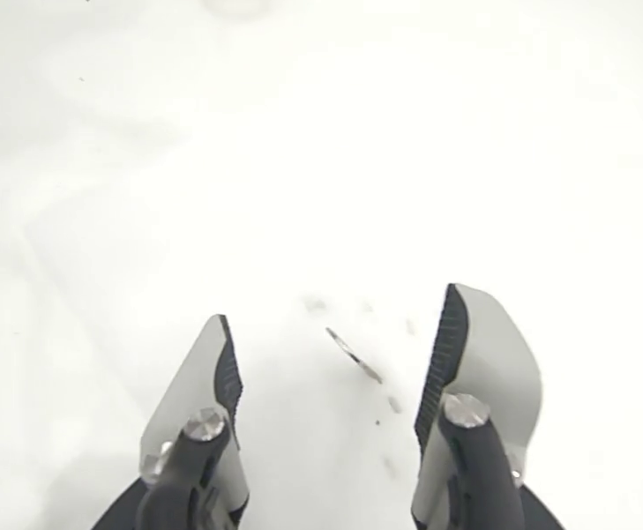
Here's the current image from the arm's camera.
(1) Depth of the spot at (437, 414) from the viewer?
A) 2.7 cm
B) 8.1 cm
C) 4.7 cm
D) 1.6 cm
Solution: B
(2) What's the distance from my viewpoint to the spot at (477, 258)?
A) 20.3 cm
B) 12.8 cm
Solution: A
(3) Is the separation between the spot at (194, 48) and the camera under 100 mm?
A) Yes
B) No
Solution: B
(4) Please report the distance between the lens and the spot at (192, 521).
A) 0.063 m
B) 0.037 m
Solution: A
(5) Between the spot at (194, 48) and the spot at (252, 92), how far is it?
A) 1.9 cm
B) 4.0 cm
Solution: B
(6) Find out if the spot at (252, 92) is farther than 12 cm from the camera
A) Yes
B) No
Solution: A
